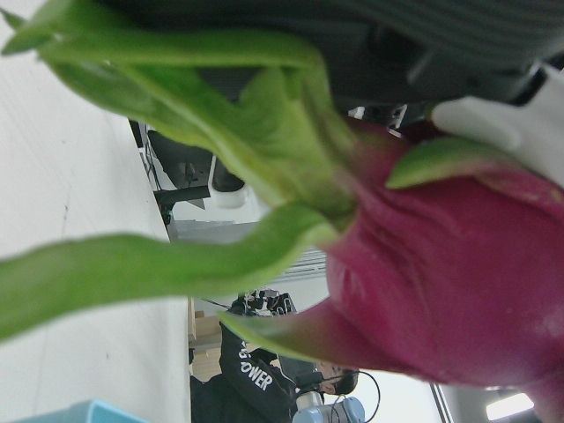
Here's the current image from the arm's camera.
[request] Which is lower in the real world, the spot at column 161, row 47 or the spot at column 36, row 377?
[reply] the spot at column 36, row 377
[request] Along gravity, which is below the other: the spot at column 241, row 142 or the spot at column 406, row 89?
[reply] the spot at column 241, row 142
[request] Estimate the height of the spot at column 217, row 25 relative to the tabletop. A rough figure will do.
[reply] around 204 mm
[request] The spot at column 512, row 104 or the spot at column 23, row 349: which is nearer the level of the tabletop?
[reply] the spot at column 23, row 349
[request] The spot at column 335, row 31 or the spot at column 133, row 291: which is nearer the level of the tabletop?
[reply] the spot at column 133, row 291
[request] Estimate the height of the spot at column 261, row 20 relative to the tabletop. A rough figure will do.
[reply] around 213 mm
